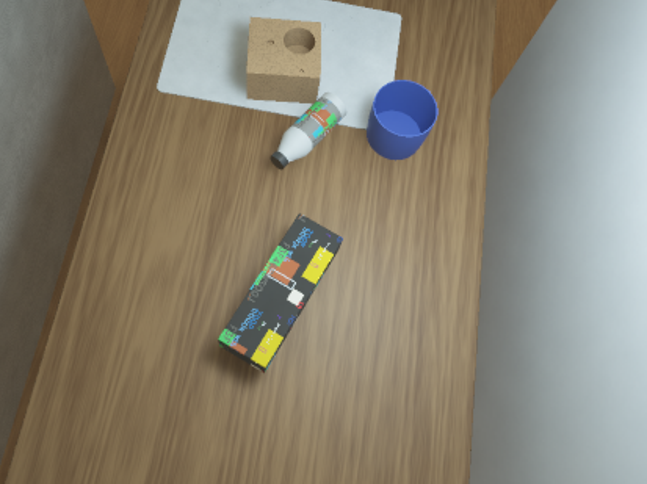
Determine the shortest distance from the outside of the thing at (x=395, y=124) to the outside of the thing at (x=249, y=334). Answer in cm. Roughly 18.6cm
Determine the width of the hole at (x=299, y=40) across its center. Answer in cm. Roughly 5.4cm
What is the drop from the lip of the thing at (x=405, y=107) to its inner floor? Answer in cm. Roughly 8.6cm
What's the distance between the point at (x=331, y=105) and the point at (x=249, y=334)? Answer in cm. Roughly 41.0cm
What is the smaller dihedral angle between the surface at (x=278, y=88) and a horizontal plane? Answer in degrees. Roughly 90°
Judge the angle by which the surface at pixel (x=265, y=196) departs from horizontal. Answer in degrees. Roughly 0°
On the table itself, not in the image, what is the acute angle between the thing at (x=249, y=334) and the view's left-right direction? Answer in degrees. Roughly 60°
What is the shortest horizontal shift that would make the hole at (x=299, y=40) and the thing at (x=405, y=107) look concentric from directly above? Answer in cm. Roughly 21.5cm
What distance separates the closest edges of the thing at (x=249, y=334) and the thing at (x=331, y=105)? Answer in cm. Roughly 9.3cm
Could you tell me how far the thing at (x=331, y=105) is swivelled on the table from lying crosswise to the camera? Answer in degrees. Roughly 51°
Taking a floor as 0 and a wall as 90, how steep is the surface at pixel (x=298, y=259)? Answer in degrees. Roughly 0°
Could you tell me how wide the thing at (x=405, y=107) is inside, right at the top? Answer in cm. Roughly 10.3cm
